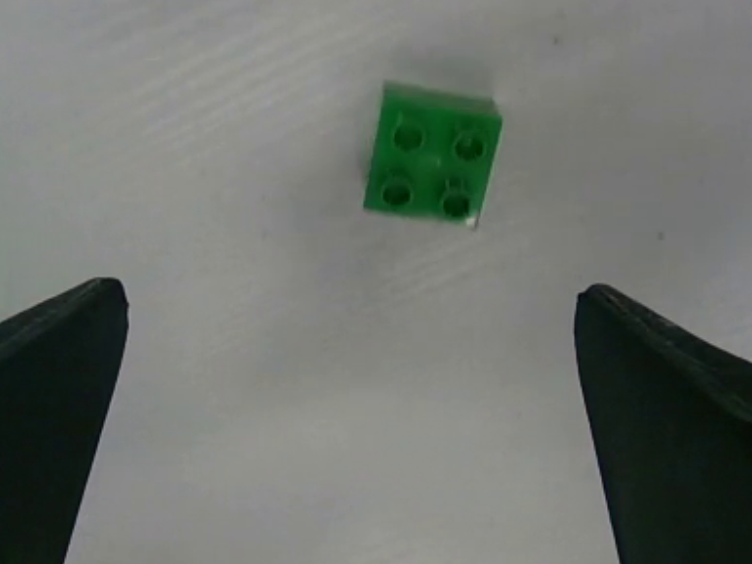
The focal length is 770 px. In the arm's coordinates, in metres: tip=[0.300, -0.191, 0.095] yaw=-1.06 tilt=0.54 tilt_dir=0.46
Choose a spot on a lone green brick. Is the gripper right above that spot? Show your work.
Lone green brick: pixel (432, 155)
Where the gripper would land: (348, 181)
Offset right in the picture ≈ 0.021 m
Offset up in the picture ≈ 0.013 m
Picture right, in the arm's axes = (cos(yaw), sin(yaw)) = (cos(-1.06), sin(-1.06)) = (0.489, -0.872)
Picture up, in the arm's axes = (-sin(yaw), cos(yaw)) = (0.872, 0.489)
Move = offset right × picture right + offset up × picture up = 0.021 × (0.489, -0.872) + 0.013 × (0.872, 0.489) = (0.022, -0.012) m
Goal = tip + move = (0.300, -0.191) + (0.022, -0.012) = (0.322, -0.203) m
Distance to move = √(0.022² + (-0.012)²) = 0.025 m
Lined up (within 0.02 m)? 0.025 ≥ 0.02, so no
